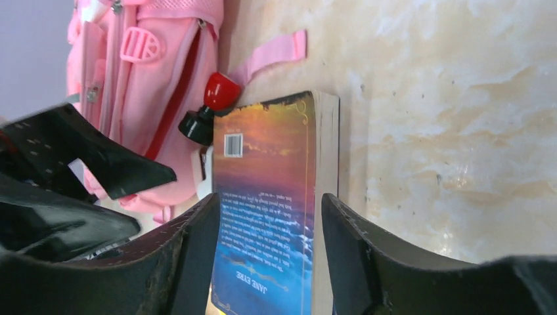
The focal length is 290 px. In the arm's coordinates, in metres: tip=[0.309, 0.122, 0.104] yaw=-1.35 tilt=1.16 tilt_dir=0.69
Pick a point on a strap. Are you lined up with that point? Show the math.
Strap: pixel (283, 49)
Spot straight below the gripper: (358, 194)
Offset right in the picture ≈ -0.071 m
Offset up in the picture ≈ 0.135 m
Picture right, in the arm's axes = (cos(yaw), sin(yaw)) = (cos(-1.35), sin(-1.35)) = (0.219, -0.976)
Picture up, in the arm's axes = (-sin(yaw), cos(yaw)) = (0.976, 0.219)
Move = offset right * picture right + offset up * picture up = -0.071 * (0.219, -0.976) + 0.135 * (0.976, 0.219) = (0.116, 0.099) m
New position = tip + move = (0.309, 0.122) + (0.116, 0.099) = (0.425, 0.221) m
Distance to move = sqrt(0.116^2 + 0.099^2) = 0.153 m
Lined up (within 0.02 m)? 0.153 >= 0.02, so no
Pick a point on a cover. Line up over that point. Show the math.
Cover: pixel (263, 172)
Spot straight below the gripper: (358, 194)
Offset right in the picture ≈ -0.072 m
Offset up in the picture ≈ 0.017 m
Picture right, in the arm's axes = (cos(yaw), sin(yaw)) = (cos(-1.35), sin(-1.35)) = (0.219, -0.976)
Picture up, in the arm's axes = (-sin(yaw), cos(yaw)) = (0.976, 0.219)
Move = offset right * picture right + offset up * picture up = -0.072 * (0.219, -0.976) + 0.017 * (0.976, 0.219) = (0.001, 0.074) m
New position = tip + move = (0.309, 0.122) + (0.001, 0.074) = (0.310, 0.196) m
Distance to move = sqrt(0.001^2 + 0.074^2) = 0.074 m
Already lined up (within 0.02 m)? 0.074 >= 0.02, so no
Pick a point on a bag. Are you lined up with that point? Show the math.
Bag: pixel (142, 58)
Spot straight below the gripper: (358, 194)
Offset right in the picture ≈ -0.168 m
Offset up in the picture ≈ 0.127 m
Picture right, in the arm's axes = (cos(yaw), sin(yaw)) = (cos(-1.35), sin(-1.35)) = (0.219, -0.976)
Picture up, in the arm's axes = (-sin(yaw), cos(yaw)) = (0.976, 0.219)
Move = offset right * picture right + offset up * picture up = -0.168 * (0.219, -0.976) + 0.127 * (0.976, 0.219) = (0.087, 0.192) m
New position = tip + move = (0.309, 0.122) + (0.087, 0.192) = (0.396, 0.314) m
Distance to move = sqrt(0.087^2 + 0.192^2) = 0.211 m
Lined up (within 0.02 m)? 0.211 >= 0.02, so no
